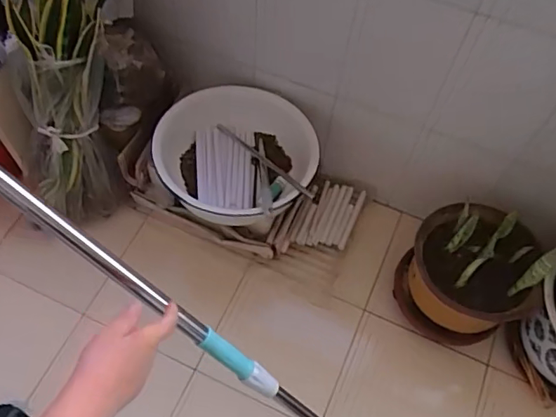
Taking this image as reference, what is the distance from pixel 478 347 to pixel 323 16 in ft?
2.634

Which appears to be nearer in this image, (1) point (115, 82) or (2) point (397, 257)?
(1) point (115, 82)

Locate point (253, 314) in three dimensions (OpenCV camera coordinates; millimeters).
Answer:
(-80, 345, 1734)

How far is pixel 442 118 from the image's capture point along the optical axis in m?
1.094

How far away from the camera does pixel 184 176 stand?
118.3 centimetres

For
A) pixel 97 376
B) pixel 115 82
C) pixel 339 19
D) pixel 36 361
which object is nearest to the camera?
pixel 97 376

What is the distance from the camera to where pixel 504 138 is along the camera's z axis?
1.077 meters

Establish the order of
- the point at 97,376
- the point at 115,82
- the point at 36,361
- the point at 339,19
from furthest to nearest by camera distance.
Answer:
the point at 36,361 → the point at 115,82 → the point at 339,19 → the point at 97,376

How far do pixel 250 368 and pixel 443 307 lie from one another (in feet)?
1.814

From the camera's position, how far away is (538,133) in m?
1.037

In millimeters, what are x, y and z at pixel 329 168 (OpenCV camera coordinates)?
(131, -103, 1361)

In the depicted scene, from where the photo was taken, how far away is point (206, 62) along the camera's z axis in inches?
49.20

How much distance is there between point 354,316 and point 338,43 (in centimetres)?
63.1

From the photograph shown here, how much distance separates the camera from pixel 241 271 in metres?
1.303

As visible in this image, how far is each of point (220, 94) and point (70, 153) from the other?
35.3cm

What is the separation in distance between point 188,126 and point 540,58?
731 mm

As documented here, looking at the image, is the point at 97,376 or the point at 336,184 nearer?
the point at 97,376

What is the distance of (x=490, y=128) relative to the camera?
3.505ft

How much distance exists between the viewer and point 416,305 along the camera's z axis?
1.192 meters

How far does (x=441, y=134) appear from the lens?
112.8 centimetres

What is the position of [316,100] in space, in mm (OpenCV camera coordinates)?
(87, -242, 1200)

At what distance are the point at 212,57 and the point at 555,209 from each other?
0.828m

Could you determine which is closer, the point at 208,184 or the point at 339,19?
the point at 339,19
